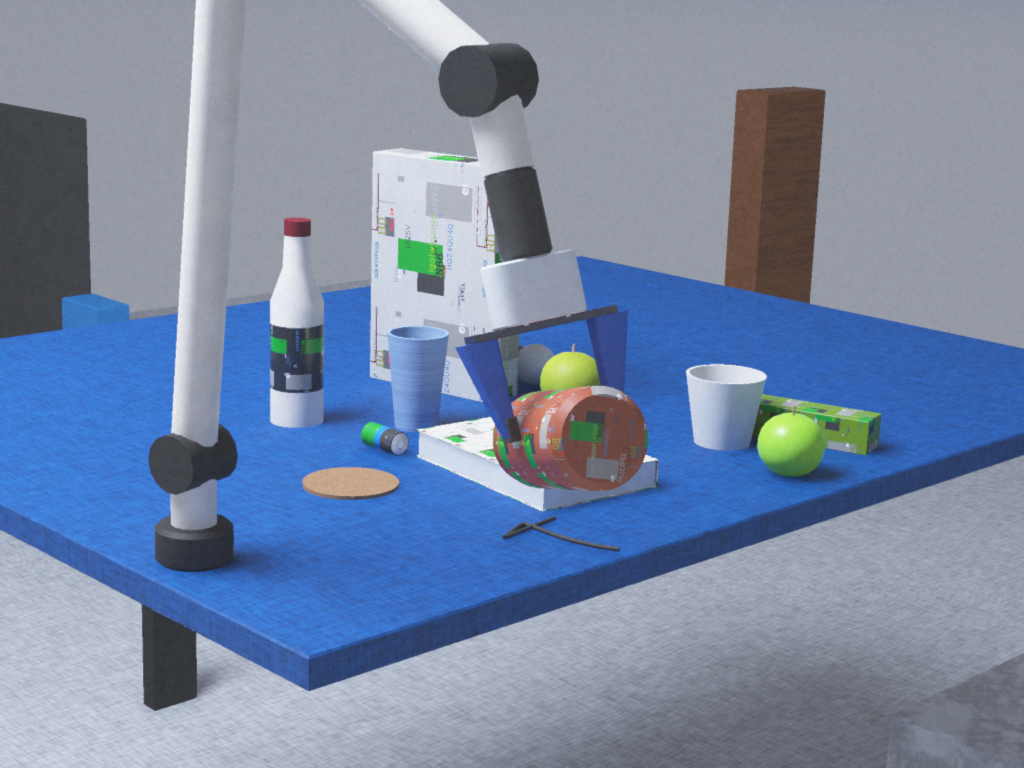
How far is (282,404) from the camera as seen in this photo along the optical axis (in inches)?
78.62

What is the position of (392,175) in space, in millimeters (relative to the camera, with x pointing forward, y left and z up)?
(2152, 144, 252)

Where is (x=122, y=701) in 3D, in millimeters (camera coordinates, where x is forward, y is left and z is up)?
(3428, 750, -612)

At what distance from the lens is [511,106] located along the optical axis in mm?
1310

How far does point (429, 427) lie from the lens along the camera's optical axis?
6.570 feet

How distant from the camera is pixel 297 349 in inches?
77.89

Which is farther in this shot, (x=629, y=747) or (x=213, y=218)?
(x=629, y=747)

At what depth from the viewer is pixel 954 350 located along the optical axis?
8.173ft

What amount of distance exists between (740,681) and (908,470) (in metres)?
1.769

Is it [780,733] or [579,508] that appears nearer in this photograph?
[579,508]

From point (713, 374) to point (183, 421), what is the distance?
2.334 feet

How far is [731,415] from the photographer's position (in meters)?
1.951

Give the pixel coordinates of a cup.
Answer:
[417,375]

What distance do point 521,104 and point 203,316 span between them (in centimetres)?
35.1

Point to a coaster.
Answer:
(350, 483)

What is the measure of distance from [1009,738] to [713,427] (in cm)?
114.0

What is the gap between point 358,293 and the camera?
2.742 meters

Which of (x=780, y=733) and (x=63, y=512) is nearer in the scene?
(x=63, y=512)

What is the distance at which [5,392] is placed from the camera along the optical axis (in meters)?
2.107
